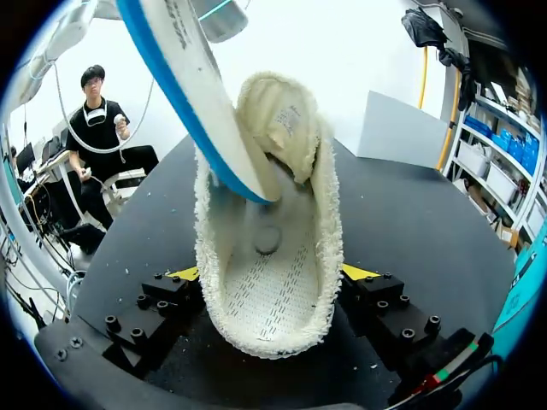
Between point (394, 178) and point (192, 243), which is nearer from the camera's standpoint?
point (192, 243)

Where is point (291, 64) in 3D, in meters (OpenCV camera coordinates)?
(0.123, -1.033, 1.054)

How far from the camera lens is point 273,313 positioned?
8.9 centimetres

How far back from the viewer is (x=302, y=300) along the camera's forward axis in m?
0.096

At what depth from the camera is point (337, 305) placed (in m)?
0.105

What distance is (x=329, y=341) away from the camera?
3.35 inches

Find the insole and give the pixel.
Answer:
(192, 95)

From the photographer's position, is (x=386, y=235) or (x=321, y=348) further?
(x=386, y=235)

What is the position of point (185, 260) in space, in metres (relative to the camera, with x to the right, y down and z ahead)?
(-0.073, 0.047, 0.129)

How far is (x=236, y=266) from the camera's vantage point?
0.378 feet

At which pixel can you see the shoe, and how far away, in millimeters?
[269,291], 101 millimeters

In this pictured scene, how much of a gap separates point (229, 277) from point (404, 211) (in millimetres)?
222

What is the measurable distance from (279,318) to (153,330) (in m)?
0.067

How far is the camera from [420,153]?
324 mm

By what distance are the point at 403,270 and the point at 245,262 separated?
13.9 cm

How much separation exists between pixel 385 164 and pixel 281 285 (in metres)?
0.334

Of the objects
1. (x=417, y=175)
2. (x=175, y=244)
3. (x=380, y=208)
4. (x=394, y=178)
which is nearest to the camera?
(x=175, y=244)

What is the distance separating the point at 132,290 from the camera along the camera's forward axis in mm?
97

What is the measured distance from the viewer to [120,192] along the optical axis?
4.532 ft
